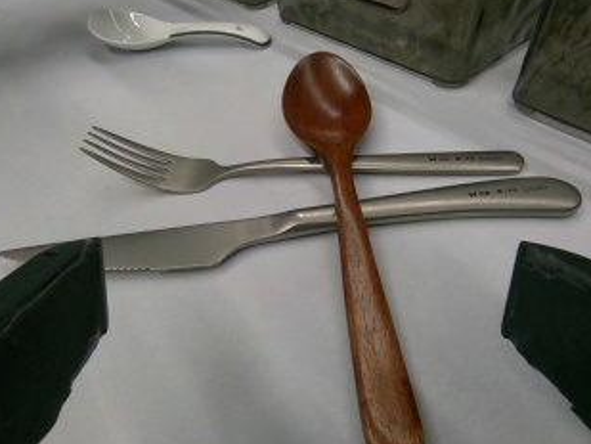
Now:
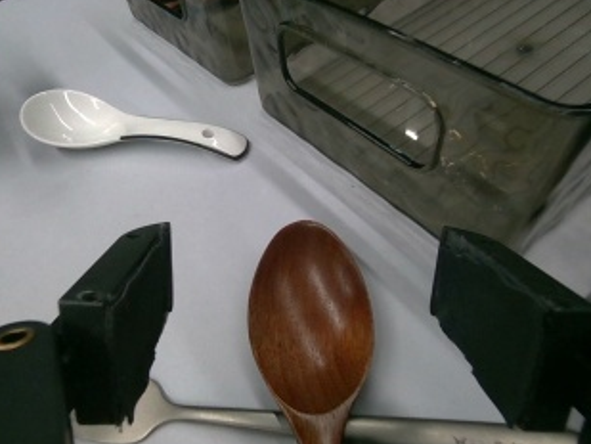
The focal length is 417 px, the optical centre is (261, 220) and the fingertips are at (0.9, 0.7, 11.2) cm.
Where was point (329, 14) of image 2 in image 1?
out of view
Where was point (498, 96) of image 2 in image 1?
out of view
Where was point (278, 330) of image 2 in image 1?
[304, 102]
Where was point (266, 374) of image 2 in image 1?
[295, 129]
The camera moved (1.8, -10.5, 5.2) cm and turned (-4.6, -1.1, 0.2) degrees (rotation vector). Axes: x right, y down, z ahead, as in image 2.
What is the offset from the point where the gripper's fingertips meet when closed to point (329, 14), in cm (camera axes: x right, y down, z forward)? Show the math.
Same point in image 1: out of view, so can't triangulate
Depth by eye ≈ 13.8 cm
Right of the camera = (x - centre x) * depth / focal length = (329 - 261) * 13.8 / 417 = 2.3 cm
Down from the camera = (y - centre y) * depth / focal length = (14 - 220) * 13.8 / 417 = -6.8 cm
Offset = (right, down, depth) - fingertips = (2.3, -6.8, 13.8) - (0.9, 0.7, 11.2) = (1.4, -7.5, 2.6) cm
Would the fingertips close on that exact spot? no
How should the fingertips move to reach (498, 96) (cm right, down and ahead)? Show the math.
Same point in image 1: out of view, so can't triangulate
Depth by eye ≈ 10.4 cm
Right of the camera = (x - centre x) * depth / focal length = (498 - 261) * 10.4 / 417 = 5.9 cm
Down from the camera = (y - centre y) * depth / focal length = (96 - 220) * 10.4 / 417 = -3.1 cm
Offset = (right, down, depth) - fingertips = (5.9, -3.1, 10.4) - (0.9, 0.7, 11.2) = (5.0, -3.8, -0.8) cm
Would the fingertips close on that exact spot? no
